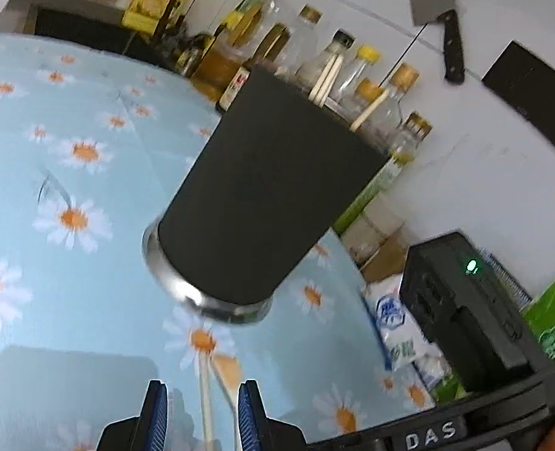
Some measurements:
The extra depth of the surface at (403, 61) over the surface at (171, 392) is 13.5 in.
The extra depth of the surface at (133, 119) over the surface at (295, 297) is 3.9 in.
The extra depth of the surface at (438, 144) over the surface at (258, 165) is 10.7 in.
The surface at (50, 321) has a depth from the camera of 7.2 in.
